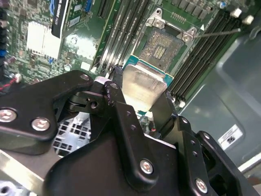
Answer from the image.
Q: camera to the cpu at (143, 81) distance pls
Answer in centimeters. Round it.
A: 14 centimeters
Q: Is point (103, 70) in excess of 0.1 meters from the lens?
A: Yes
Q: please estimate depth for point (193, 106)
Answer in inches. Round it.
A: 11 inches
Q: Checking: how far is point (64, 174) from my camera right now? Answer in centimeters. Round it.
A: 5 centimeters
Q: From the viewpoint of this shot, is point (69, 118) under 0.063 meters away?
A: No
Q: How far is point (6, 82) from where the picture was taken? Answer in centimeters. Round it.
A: 27 centimeters
